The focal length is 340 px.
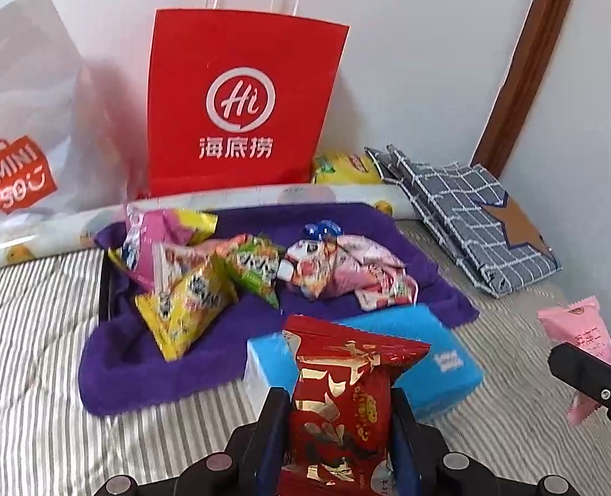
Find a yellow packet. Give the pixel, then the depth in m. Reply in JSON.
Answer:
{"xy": [342, 170], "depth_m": 0.535}

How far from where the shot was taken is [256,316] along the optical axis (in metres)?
0.300

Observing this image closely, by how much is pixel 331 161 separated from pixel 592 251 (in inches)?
20.59

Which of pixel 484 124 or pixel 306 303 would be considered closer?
pixel 306 303

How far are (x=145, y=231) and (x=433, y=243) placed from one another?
1.286 feet

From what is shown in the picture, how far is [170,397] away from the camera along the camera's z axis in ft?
0.708

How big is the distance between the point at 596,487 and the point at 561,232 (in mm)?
523

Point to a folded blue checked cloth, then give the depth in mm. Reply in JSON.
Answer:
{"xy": [475, 219], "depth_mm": 517}

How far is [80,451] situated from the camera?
17.0cm

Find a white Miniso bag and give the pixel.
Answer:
[20,147]

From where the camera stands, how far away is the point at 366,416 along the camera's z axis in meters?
0.091

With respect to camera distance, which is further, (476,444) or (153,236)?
(153,236)

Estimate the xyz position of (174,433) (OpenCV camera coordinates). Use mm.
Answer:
(-96, 125, 201)

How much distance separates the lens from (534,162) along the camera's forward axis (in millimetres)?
604

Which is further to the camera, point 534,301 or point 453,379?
point 534,301

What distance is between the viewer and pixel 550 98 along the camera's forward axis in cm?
53.5

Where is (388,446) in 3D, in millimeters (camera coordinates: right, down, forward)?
(25, 59, 88)

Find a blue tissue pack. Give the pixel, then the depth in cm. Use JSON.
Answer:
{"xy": [446, 363], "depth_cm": 21.9}

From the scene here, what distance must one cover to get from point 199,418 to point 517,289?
426mm

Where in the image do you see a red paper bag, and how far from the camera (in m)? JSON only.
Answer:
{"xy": [242, 103], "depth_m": 0.393}

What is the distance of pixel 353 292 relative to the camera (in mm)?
342

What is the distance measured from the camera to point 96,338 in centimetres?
21.0

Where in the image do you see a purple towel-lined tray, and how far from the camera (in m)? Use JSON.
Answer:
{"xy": [142, 369], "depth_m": 0.200}
